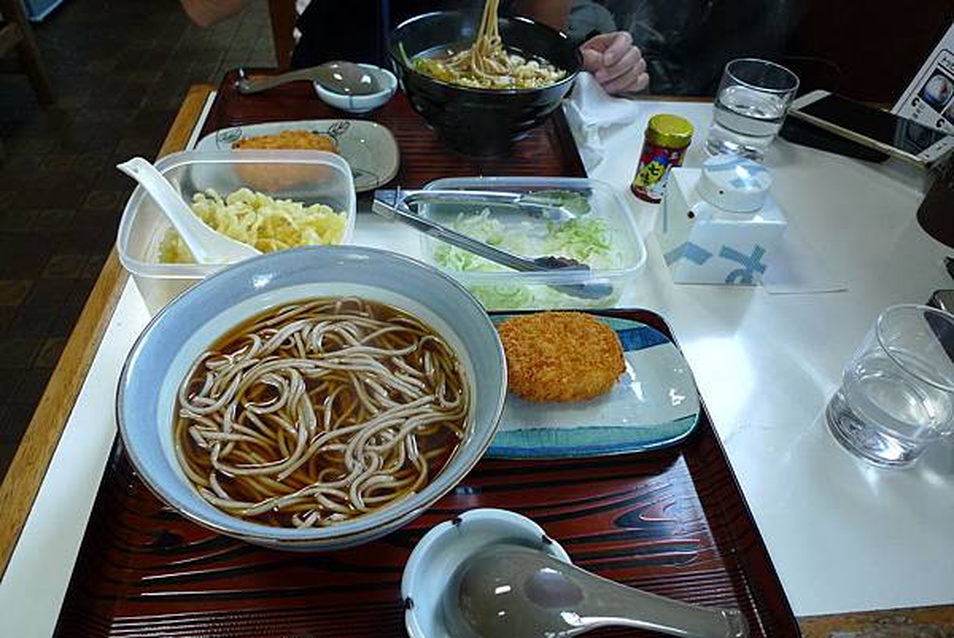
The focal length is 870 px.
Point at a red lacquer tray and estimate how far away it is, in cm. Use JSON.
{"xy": [407, 134], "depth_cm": 70.3}
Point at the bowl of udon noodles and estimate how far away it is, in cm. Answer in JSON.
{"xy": [314, 396], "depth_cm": 45.0}
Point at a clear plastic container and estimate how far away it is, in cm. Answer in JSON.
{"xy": [224, 180], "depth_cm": 59.1}
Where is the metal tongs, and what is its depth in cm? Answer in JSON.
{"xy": [485, 250], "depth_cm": 55.2}
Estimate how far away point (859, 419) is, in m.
0.498
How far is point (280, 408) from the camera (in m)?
0.441
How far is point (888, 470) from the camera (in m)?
0.485
